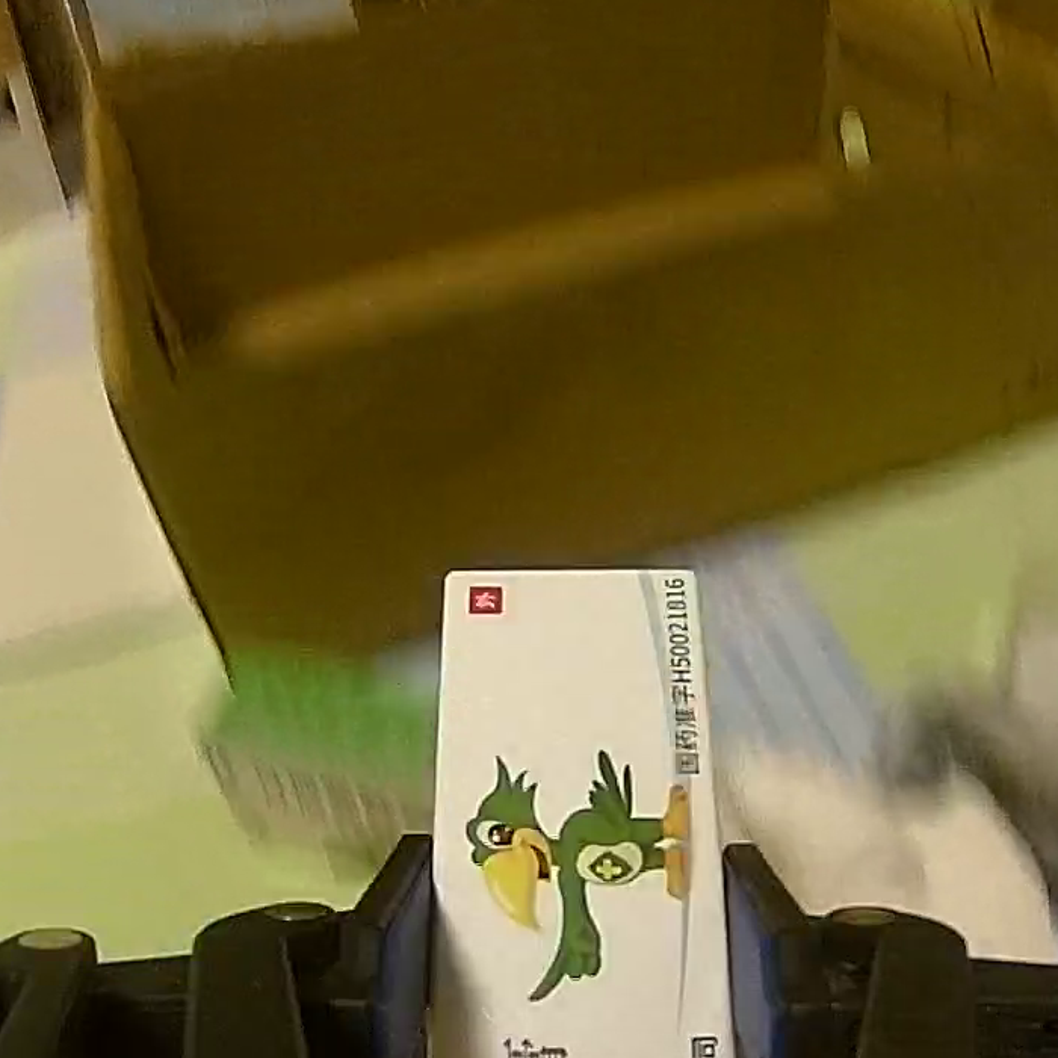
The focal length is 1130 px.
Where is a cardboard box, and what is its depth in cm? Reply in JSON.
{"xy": [535, 269], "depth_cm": 27.3}
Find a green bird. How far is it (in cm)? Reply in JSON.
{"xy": [602, 848], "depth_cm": 14.3}
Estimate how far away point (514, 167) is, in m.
0.477
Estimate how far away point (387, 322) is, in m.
0.262
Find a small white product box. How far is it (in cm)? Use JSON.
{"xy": [578, 951], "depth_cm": 13.5}
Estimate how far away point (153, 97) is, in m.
0.385
